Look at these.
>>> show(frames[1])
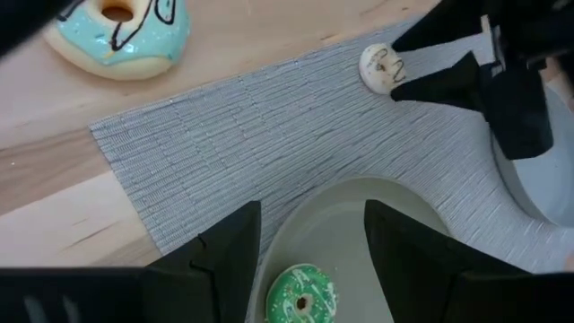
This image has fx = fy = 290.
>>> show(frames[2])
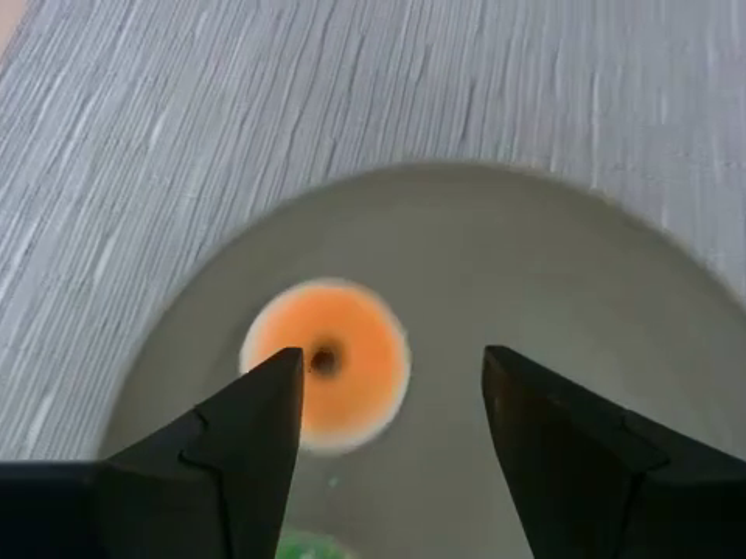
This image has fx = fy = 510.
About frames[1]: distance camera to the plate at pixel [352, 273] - 22.4 cm.
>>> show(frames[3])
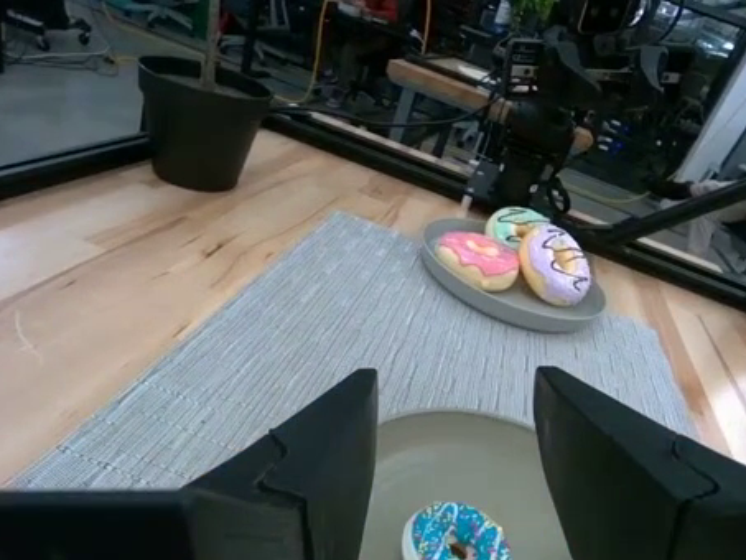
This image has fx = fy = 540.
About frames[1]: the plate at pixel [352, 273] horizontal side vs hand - Right.
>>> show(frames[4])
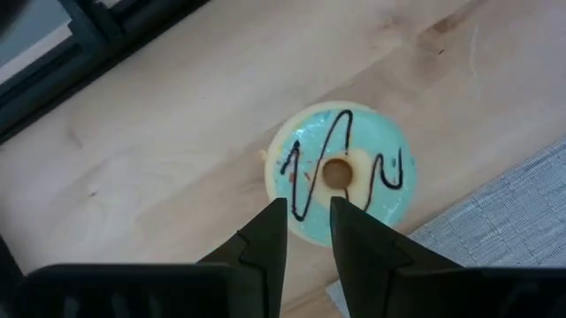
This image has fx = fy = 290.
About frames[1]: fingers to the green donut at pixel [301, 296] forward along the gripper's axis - 5.1 cm.
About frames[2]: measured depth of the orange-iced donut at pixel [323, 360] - 14.7 cm.
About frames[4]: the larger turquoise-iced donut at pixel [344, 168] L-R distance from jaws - 2.4 cm right.
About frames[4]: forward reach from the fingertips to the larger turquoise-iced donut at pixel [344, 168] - 5.6 cm.
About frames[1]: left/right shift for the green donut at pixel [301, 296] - 0.2 cm left.
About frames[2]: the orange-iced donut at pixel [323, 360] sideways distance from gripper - 1.8 cm left.
